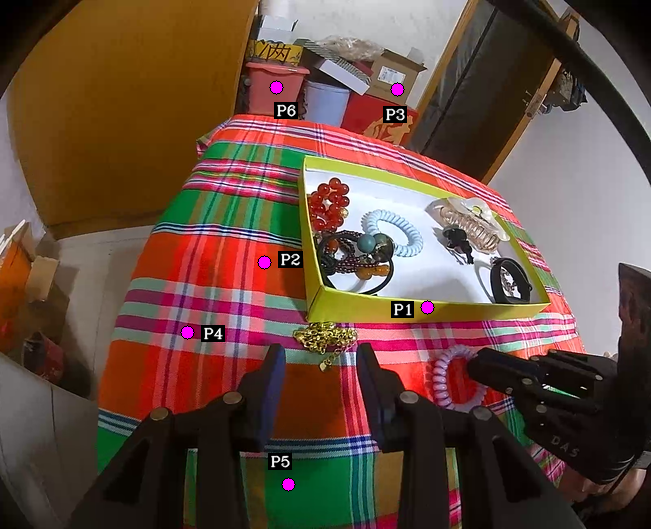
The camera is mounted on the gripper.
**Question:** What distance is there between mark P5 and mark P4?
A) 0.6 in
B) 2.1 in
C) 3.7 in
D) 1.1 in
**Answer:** C) 3.7 in

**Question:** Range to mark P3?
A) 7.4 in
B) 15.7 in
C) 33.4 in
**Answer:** C) 33.4 in

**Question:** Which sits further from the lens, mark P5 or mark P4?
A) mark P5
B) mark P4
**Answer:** B) mark P4

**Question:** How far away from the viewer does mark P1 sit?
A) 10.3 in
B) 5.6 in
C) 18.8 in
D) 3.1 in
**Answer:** B) 5.6 in

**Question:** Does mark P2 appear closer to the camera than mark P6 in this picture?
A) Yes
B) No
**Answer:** A) Yes

